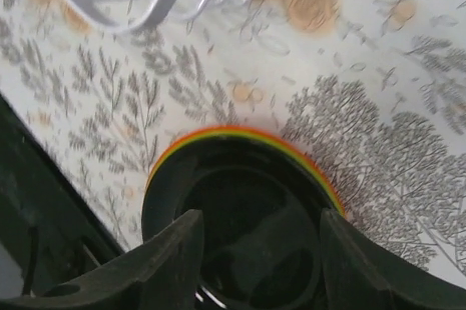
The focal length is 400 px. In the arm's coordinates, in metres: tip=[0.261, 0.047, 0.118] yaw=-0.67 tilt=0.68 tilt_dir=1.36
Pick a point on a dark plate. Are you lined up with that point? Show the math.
Dark plate: pixel (261, 195)
Going straight down, the gripper lands at: (314, 163)
Gap right in the image ≈ -0.033 m
Gap up in the image ≈ -0.024 m
Image right, in the arm's axes = (cos(yaw), sin(yaw)) = (cos(-0.67), sin(-0.67)) = (0.784, -0.621)
Image up, in the arm's axes = (-sin(yaw), cos(yaw)) = (0.621, 0.784)
Move = gap right · image right + gap up · image up = -0.033 · (0.784, -0.621) + (-0.024) · (0.621, 0.784) = (-0.041, 0.002) m
Target = tip + move = (0.261, 0.047) + (-0.041, 0.002) = (0.220, 0.049) m
Distance to move = √((-0.041)² + 0.002²) = 0.041 m
Lined up (within 0.02 m)? 0.041 ≥ 0.02, so no
